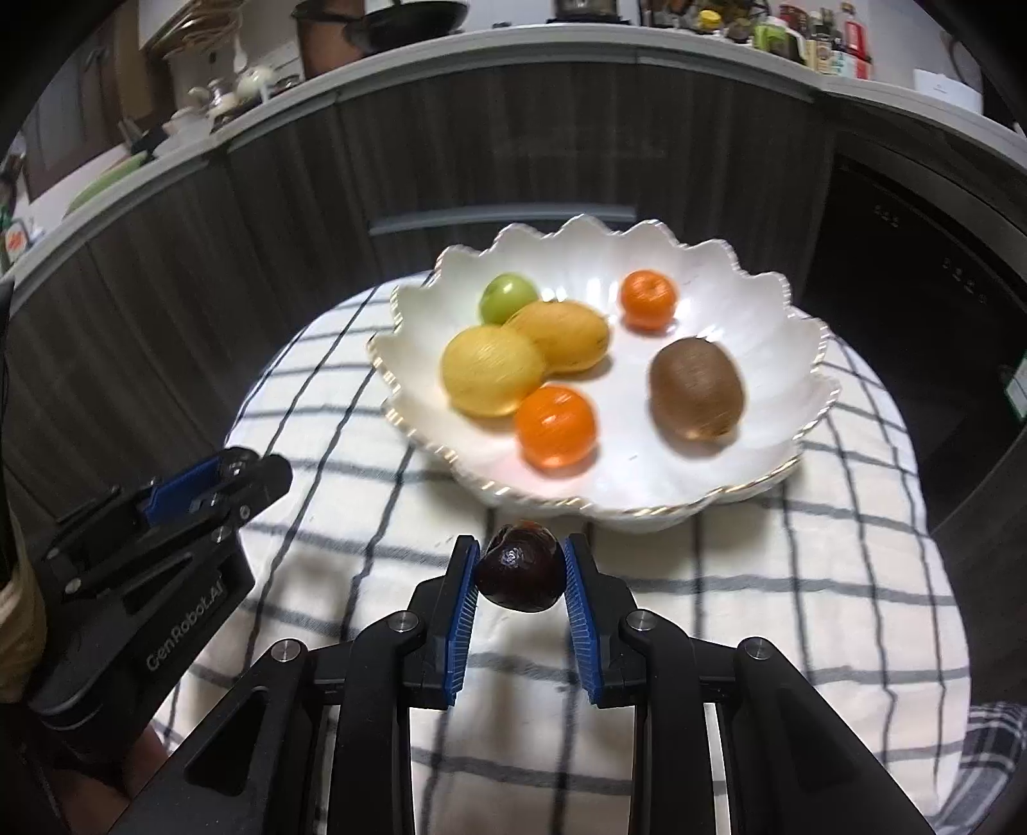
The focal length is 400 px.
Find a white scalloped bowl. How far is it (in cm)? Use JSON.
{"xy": [789, 333], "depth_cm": 21.5}
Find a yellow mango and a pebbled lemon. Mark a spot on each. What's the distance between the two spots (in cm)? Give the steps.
Yellow mango: pixel (565, 336), depth ≈ 24.5 cm
Pebbled lemon: pixel (493, 370), depth ≈ 21.8 cm
Difference across the image ≈ 5.1 cm
Depth difference = 24.5 − 21.8 = 2.7 cm
Total distance = √(difference across the image² + depth difference²) = √(5.1² + 2.7²) = 5.8 cm
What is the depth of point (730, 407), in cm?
19.3
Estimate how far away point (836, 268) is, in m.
0.527
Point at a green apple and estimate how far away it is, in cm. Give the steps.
Position in the image: (508, 295)
Edge pixels: (478, 315), (529, 280)
Apparent size = √((529 − 478)² + (315 − 280)²) = 62 px
Real size ≈ 4.5 cm
Distance = focal length × real size / apparent size = 400 × 4.5 / 62 = 29.0 cm
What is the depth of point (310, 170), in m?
0.651
